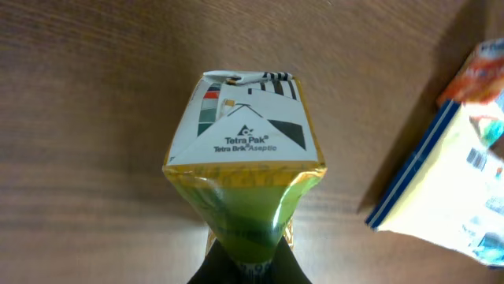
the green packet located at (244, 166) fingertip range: 0.047 m
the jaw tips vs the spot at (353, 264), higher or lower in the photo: higher
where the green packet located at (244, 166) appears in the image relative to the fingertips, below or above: above
